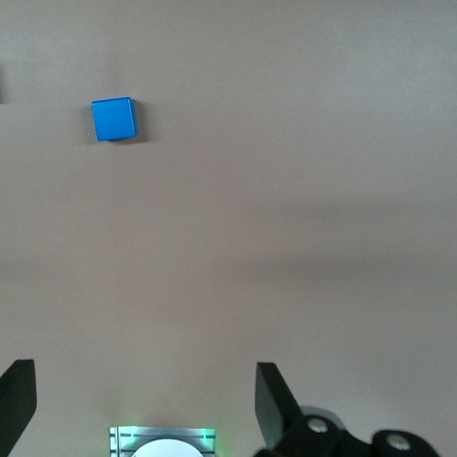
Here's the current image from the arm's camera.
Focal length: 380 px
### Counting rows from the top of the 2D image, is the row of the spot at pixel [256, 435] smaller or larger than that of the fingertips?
Larger.

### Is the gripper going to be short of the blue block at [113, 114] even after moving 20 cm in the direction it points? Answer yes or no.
Yes.

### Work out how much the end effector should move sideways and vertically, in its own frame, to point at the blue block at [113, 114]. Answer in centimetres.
Left by 6.5 cm, up by 17.5 cm.

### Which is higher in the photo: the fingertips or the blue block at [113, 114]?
The blue block at [113, 114].

